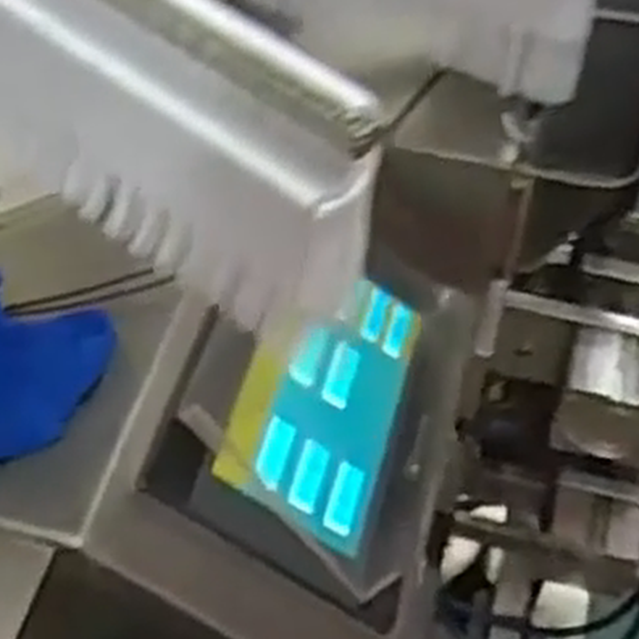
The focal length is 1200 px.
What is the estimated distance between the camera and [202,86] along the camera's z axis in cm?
22.4

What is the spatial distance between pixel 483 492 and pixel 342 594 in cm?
48.5

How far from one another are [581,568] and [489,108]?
47.9cm

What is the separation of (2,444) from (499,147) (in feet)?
0.993

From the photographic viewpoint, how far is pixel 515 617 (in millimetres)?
1196

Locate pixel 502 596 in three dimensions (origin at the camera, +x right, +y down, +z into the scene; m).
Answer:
(0.180, 0.273, 1.204)

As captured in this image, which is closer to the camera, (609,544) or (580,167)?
(580,167)

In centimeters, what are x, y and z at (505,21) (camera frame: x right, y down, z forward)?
(4.8, -7.7, 31.0)

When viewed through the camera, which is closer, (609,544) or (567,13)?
(567,13)

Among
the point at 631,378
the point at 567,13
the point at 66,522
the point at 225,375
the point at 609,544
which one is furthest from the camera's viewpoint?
the point at 609,544

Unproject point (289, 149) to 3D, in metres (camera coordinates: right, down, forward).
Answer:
(-0.006, -0.031, 0.220)

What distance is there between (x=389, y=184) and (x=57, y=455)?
9.55 inches

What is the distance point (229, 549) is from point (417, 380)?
0.154 meters

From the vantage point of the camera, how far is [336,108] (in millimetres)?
210

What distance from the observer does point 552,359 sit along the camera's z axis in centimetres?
81.6

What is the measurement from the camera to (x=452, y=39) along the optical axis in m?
0.316

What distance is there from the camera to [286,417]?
58.5cm

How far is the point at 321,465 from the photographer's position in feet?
1.935

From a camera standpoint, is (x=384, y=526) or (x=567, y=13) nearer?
(x=567, y=13)

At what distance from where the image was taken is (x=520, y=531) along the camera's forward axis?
3.290ft

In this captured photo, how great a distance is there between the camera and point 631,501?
0.994 m

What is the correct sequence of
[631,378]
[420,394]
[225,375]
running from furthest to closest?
[631,378] → [420,394] → [225,375]

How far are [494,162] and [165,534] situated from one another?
263mm
